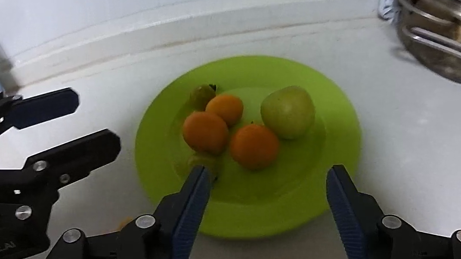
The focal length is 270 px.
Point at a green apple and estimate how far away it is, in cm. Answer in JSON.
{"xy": [286, 110], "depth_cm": 23.1}
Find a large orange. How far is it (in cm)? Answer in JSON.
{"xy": [253, 147], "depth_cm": 21.5}
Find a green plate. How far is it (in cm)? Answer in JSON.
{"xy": [275, 200], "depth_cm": 20.4}
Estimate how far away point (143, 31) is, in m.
0.369
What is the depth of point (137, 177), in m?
0.232
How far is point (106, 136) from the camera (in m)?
0.113
